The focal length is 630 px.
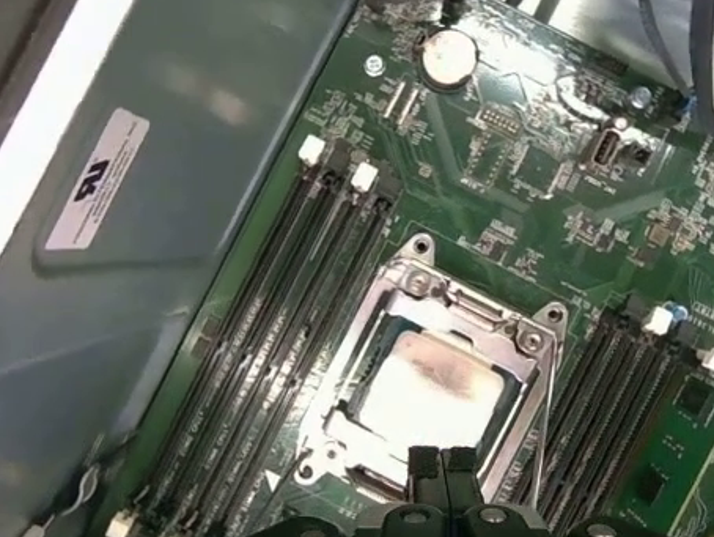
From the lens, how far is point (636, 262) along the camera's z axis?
0.226 m

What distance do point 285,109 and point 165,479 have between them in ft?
0.465

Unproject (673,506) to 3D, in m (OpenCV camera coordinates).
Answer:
(0.102, 0.077, 0.198)

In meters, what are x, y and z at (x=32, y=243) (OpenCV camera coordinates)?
(-0.057, -0.005, 0.114)

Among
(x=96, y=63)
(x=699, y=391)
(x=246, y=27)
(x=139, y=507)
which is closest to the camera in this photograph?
(x=96, y=63)

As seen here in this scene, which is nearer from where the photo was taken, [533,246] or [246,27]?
[246,27]

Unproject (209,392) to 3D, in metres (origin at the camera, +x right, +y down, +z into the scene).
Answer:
(-0.054, 0.046, 0.238)

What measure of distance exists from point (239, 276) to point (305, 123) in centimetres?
6.2

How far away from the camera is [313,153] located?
0.705ft

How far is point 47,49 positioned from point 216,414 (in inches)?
6.84

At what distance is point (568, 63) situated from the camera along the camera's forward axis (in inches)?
8.84

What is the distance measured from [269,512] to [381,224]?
0.375 feet

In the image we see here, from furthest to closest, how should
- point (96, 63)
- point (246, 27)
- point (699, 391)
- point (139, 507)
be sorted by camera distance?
point (139, 507) > point (699, 391) > point (246, 27) > point (96, 63)

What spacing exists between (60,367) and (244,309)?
0.271 feet

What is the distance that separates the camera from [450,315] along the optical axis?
225 mm

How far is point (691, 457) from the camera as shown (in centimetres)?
20.0

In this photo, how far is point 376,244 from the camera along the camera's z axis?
23.2cm

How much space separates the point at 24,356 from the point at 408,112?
15.0 centimetres

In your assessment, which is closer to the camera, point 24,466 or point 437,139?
point 24,466

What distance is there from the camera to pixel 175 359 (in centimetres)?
23.9

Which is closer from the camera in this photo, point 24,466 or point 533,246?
point 24,466

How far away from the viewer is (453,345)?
0.225m

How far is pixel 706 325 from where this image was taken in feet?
0.739
